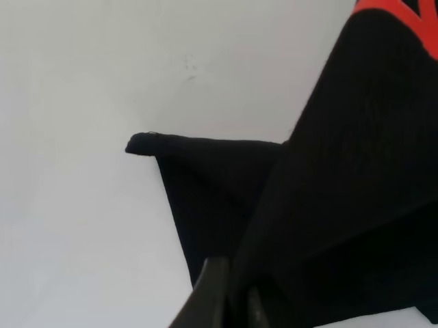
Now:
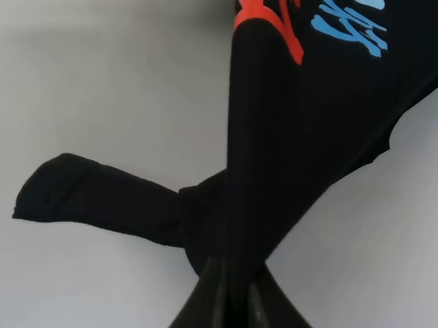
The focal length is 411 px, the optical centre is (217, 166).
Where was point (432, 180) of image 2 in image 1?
out of view
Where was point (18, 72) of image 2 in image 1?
out of view
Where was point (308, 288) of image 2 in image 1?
out of view
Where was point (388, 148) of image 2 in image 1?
out of view
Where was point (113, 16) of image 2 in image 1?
out of view
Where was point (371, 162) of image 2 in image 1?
out of view
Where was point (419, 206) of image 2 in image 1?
out of view
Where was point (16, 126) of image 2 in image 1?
out of view
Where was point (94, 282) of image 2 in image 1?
out of view
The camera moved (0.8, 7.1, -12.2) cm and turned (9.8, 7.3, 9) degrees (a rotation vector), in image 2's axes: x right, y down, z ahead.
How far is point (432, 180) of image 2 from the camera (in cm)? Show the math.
Same point in image 1: out of view, so can't triangulate
Depth ≈ 40.6 cm
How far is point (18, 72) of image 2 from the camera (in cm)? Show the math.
Same point in image 1: out of view, so can't triangulate
Depth ≈ 30.1 cm
